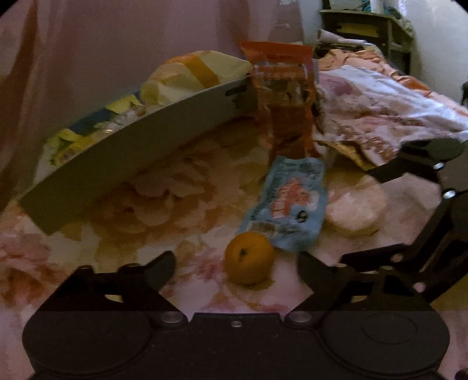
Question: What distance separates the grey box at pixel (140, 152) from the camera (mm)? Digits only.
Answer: 134

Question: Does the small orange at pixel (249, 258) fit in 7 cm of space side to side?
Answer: yep

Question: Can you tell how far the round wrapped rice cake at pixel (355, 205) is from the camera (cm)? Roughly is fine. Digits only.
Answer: 16

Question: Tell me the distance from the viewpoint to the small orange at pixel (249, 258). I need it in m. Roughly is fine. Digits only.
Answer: 0.14

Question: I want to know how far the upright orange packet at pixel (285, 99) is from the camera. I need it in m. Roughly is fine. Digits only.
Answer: 0.19

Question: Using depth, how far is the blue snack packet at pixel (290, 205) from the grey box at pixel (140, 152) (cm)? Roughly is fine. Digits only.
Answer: 12

